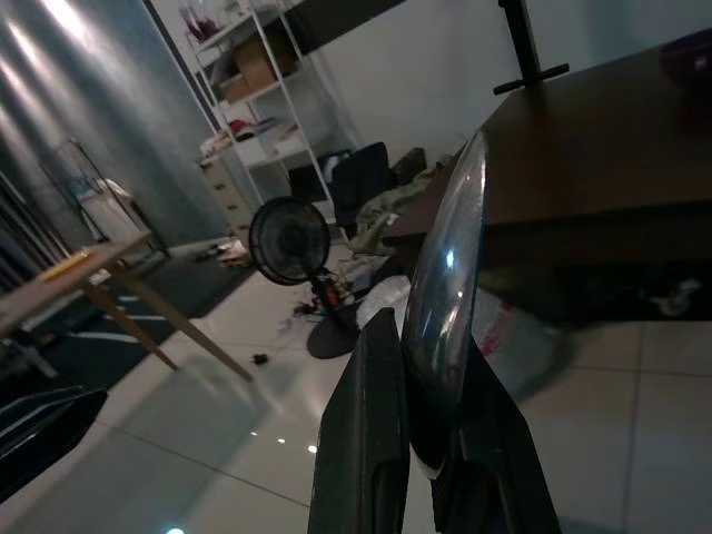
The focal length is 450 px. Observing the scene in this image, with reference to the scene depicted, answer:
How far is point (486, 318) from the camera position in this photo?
1140 millimetres

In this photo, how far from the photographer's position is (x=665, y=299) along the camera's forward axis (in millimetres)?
1138

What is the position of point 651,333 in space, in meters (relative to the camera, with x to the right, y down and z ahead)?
(0.746, 0.182, 1.132)

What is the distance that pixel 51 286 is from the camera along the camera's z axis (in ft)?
4.398

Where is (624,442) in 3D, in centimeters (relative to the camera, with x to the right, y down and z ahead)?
(56.3, 38.0, 94.1)

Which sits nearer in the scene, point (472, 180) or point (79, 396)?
point (472, 180)

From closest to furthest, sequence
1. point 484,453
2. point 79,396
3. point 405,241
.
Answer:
point 484,453 → point 79,396 → point 405,241

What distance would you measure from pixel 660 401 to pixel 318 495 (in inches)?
45.83

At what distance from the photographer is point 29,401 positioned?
0.239 metres

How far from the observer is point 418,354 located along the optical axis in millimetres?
76

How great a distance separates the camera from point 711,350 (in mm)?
1021

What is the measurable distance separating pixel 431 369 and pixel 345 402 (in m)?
0.015

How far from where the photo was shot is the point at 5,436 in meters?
0.214

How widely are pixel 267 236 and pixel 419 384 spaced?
4.918 ft

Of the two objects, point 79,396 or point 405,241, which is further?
point 405,241

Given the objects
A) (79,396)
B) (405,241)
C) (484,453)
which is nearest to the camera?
(484,453)

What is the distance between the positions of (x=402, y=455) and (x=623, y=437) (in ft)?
3.612

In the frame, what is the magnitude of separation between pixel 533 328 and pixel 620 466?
36.6 cm

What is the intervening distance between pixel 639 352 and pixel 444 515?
1.246 meters

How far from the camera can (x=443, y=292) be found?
2.91 inches

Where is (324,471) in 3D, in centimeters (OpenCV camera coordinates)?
(-0.5, 3.1, 6.7)

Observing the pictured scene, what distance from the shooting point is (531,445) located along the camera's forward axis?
0.228 ft
